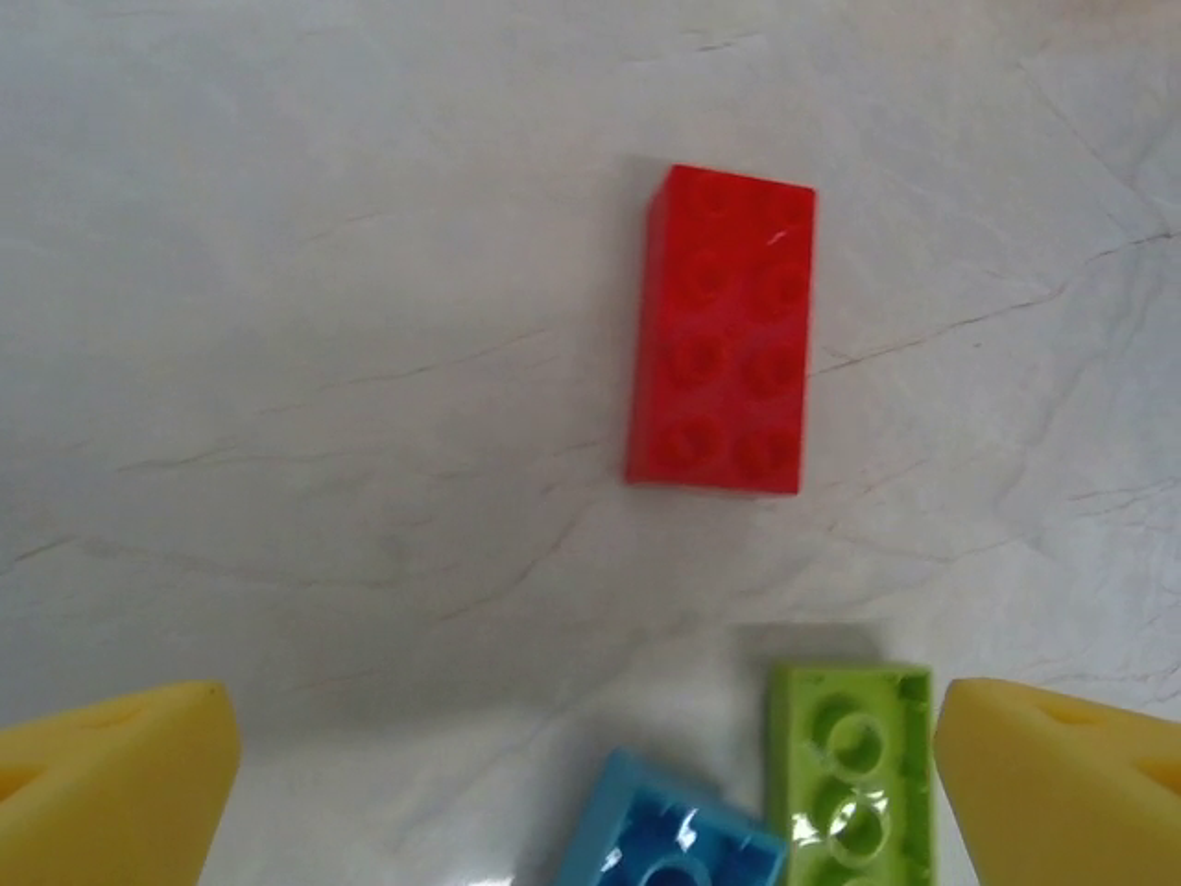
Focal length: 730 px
Question: Which has more distance from the camera: the blue lego at pixel (665, 855) or the lime lego at pixel (847, 783)?
(A) the lime lego
(B) the blue lego
Answer: A

Question: What is the maximum extent of the red studded lego at pixel (720, 355)?
(A) 63 millimetres
(B) 38 millimetres
Answer: A

Question: How far away from the viewer does the tabletop at pixel (333, 277) sit?
(A) 76 millimetres
(B) 148 millimetres
Answer: B

Question: The red studded lego at pixel (720, 355): how wide?
(A) 48 millimetres
(B) 33 millimetres
Answer: B

